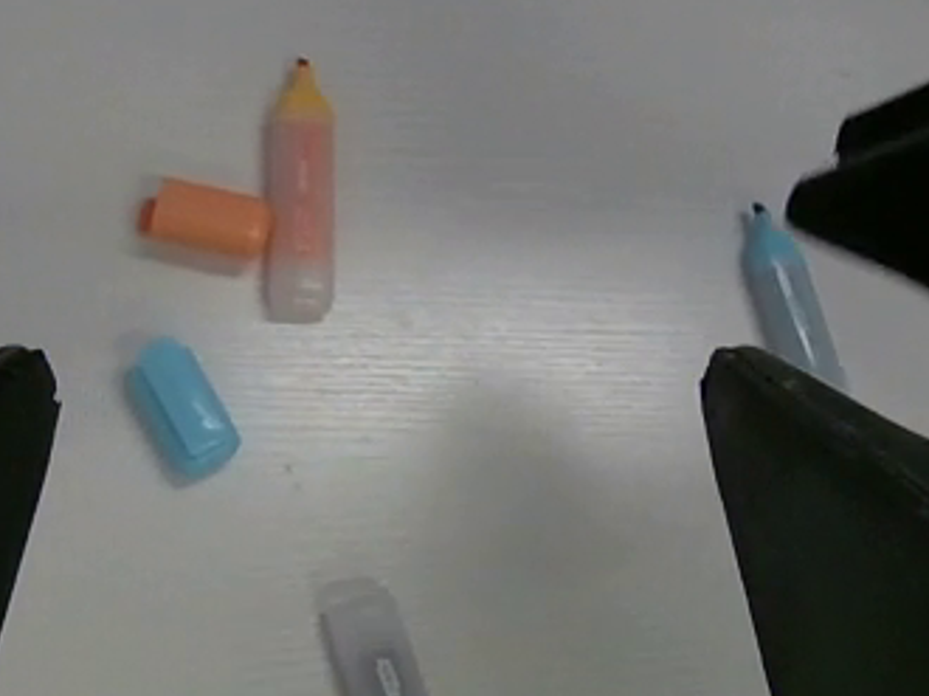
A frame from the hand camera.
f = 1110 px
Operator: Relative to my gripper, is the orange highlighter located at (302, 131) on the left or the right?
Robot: Going by the photo, left.
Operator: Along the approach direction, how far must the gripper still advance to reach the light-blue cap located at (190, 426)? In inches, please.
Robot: That'd be 3.8 inches.
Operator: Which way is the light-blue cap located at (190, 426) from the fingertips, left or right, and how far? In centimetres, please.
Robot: Just about 6.8 centimetres left.
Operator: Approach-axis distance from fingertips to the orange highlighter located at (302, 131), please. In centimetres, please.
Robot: 21.0 centimetres more.
